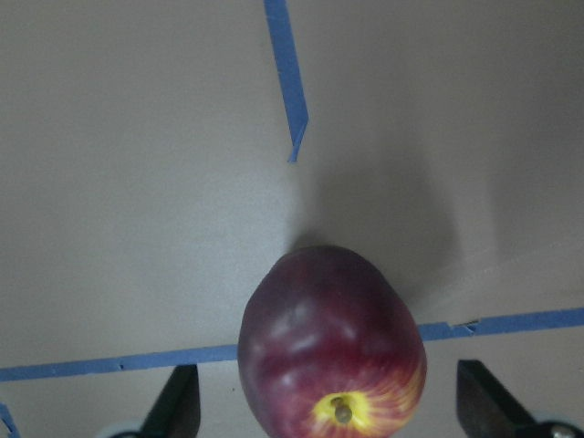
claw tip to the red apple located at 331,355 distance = 0.9 centimeters.
